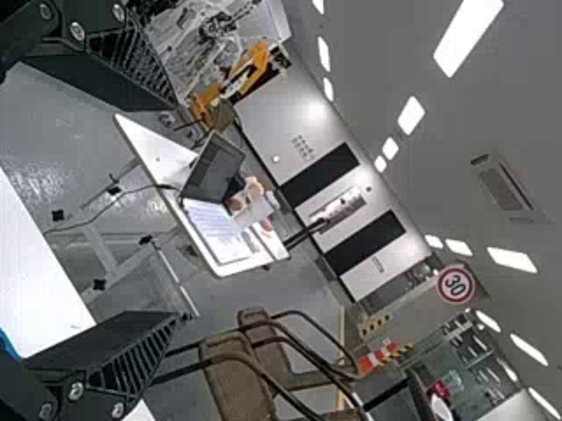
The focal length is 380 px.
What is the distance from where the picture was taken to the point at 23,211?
1.659 ft

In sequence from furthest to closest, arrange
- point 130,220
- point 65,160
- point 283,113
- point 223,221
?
point 283,113 → point 130,220 → point 65,160 → point 223,221

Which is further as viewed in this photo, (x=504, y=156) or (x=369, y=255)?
(x=369, y=255)

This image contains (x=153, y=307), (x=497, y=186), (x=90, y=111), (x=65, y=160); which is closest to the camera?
(x=153, y=307)

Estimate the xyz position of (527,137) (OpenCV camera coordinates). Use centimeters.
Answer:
(209.3, -62.0, 304.3)

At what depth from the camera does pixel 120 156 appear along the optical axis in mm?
3005

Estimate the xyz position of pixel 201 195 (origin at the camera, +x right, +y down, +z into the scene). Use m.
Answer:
(-0.265, -0.050, 1.312)

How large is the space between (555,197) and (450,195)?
268.7 centimetres

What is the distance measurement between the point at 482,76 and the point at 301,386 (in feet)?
9.66

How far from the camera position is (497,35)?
8.738 feet

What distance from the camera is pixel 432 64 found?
382.5cm

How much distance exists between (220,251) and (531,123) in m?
2.88

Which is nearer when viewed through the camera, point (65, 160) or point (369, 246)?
point (65, 160)

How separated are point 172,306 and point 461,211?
502.9 cm

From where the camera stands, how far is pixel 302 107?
8.54 m

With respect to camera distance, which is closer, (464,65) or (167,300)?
(167,300)

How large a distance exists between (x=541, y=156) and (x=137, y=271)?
10.437ft

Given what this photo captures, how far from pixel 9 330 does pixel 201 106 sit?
21.032ft

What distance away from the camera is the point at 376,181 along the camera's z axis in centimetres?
912.0

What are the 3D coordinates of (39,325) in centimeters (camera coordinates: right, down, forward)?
(-24.9, 11.9, 41.7)

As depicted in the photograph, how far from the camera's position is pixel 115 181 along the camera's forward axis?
1283 mm

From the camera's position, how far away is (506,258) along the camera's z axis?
509.3 cm

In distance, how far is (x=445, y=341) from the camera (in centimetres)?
966.1
